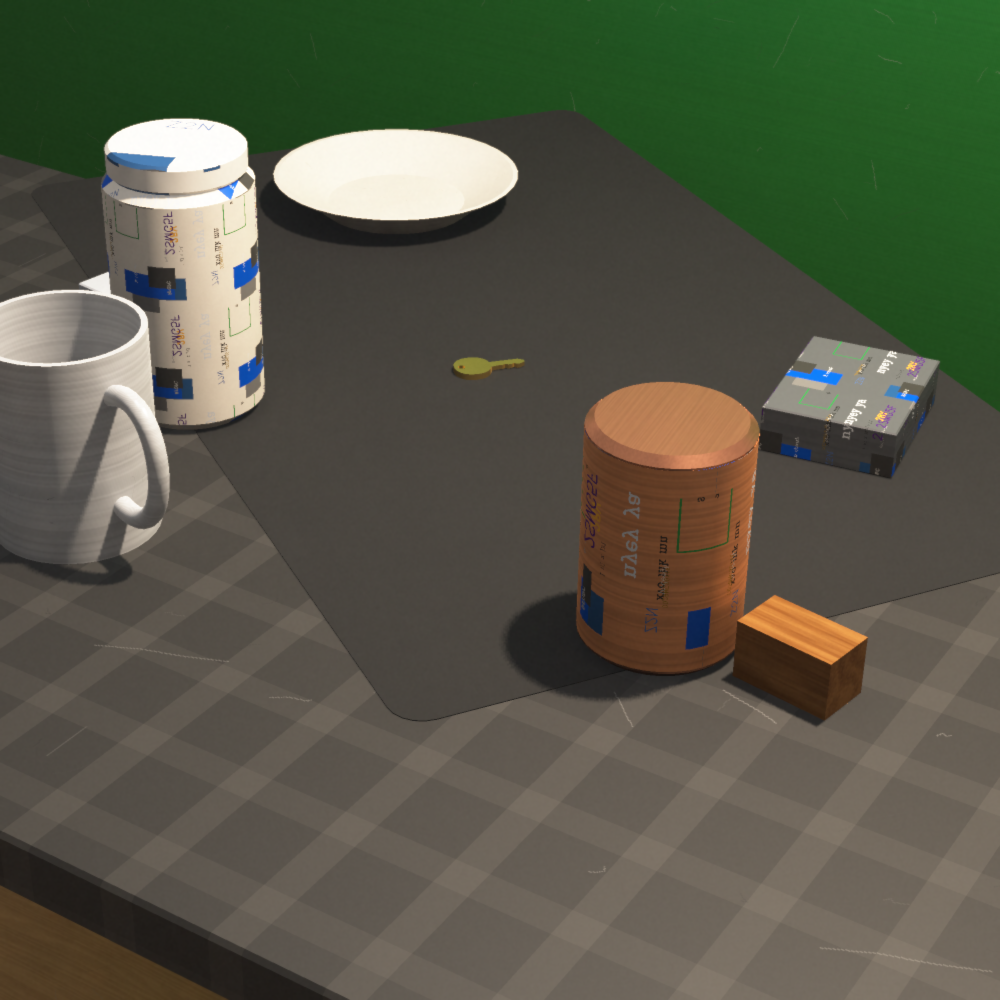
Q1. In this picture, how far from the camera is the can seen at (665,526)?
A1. around 864mm

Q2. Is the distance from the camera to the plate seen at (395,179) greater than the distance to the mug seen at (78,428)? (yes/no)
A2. yes

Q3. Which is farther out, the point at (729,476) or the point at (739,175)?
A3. the point at (739,175)

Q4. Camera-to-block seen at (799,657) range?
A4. around 878mm

